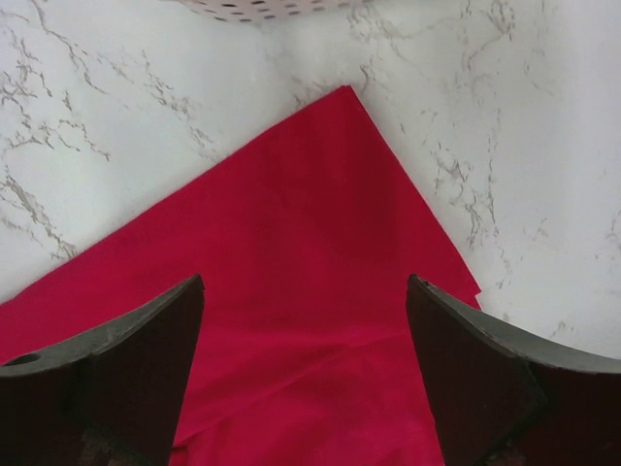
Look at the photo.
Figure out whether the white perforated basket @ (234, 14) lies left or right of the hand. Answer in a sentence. Pretty sure it's left.
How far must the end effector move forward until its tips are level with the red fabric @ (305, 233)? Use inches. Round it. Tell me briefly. Approx. 2 in.
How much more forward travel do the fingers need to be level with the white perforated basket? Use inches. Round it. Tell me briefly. 4 in forward.
